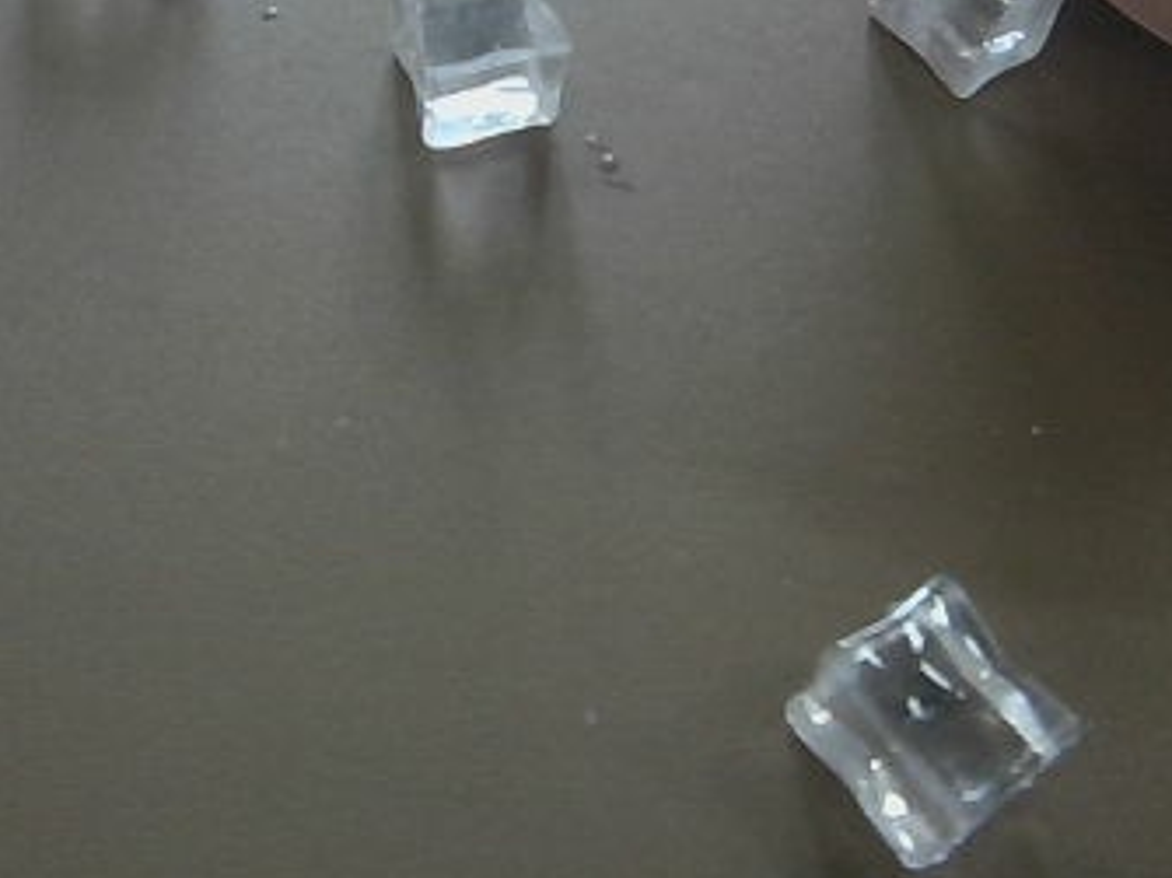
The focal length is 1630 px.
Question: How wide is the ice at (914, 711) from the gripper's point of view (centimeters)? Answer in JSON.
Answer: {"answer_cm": 2.6}

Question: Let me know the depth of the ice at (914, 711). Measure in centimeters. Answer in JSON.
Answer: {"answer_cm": 19.2}

